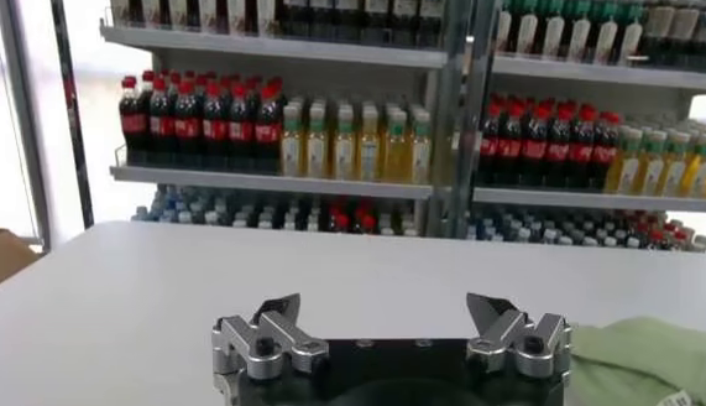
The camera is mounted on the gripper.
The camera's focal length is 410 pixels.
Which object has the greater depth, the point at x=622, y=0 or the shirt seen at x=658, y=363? The point at x=622, y=0
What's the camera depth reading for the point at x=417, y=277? About 52.2 centimetres
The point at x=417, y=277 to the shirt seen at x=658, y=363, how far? About 26.1 centimetres
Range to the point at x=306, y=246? About 58.2 centimetres
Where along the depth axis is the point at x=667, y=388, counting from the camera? About 31.0 centimetres
